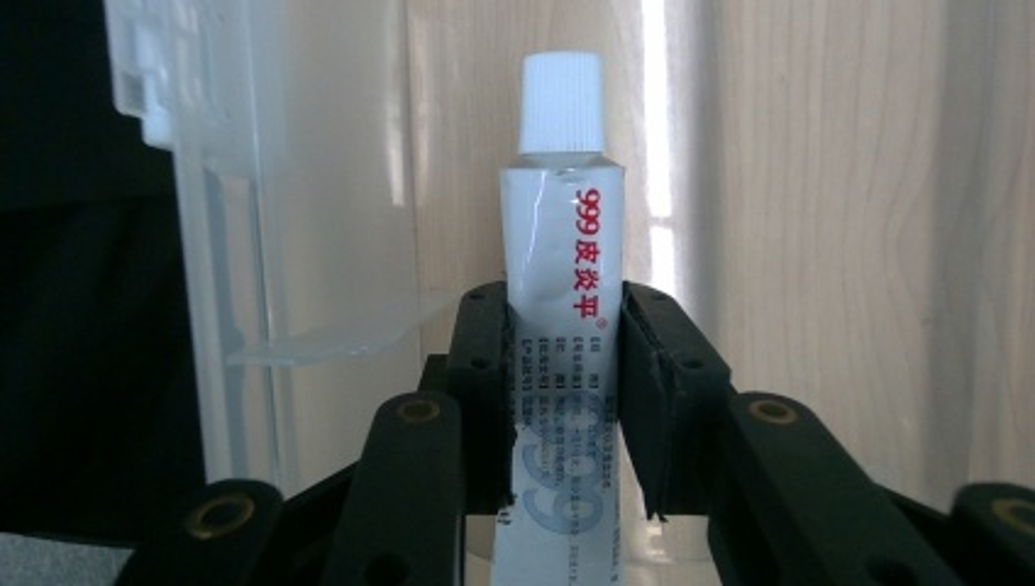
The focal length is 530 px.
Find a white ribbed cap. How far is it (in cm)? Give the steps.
Location: (562, 101)
Opposite edges: (562, 52), (562, 150)
Apparent span = 150 - 52 = 98 px
Actual span ~ 1.7 cm
Distance = focal length * actual span / apparent span = 530 * 1.7 / 98 = 9.2 cm
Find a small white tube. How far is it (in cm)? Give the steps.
Location: (557, 543)
Opposite edges: (512, 319), (617, 320)
Apparent span = sqrt((617 - 512)**2 + (320 - 319)**2) = 105 px
Actual span ~ 1.9 cm
Distance = focal length * actual span / apparent span = 530 * 1.9 / 105 = 9.6 cm
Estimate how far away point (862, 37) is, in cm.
15.7
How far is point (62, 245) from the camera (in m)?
0.174
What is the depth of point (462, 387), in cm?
7.6
